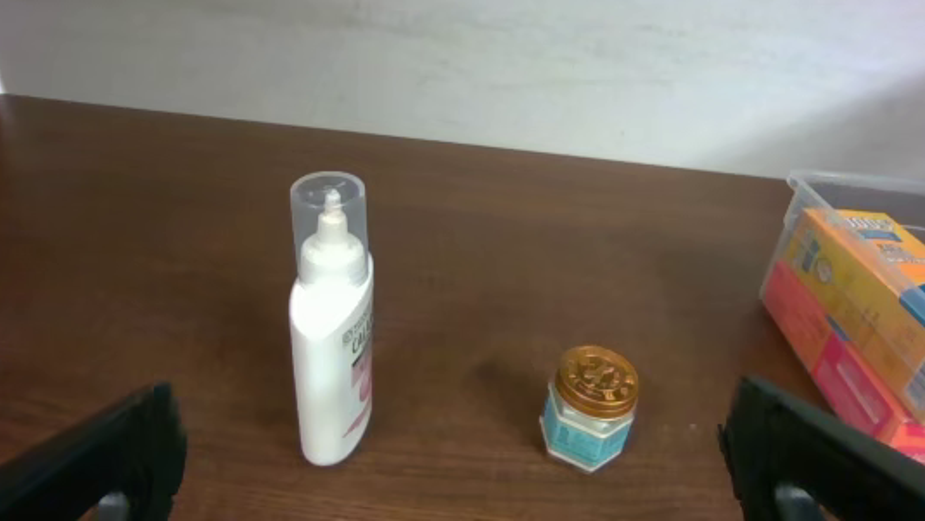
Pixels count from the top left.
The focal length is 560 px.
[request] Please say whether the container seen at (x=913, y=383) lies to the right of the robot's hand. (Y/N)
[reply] Y.
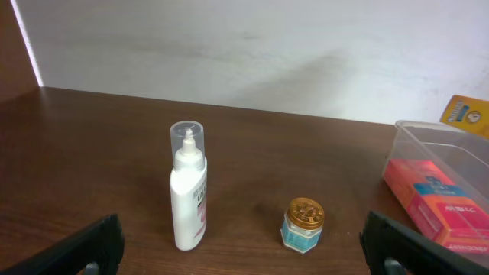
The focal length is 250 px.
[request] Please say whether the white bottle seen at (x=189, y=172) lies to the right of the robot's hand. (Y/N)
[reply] N.
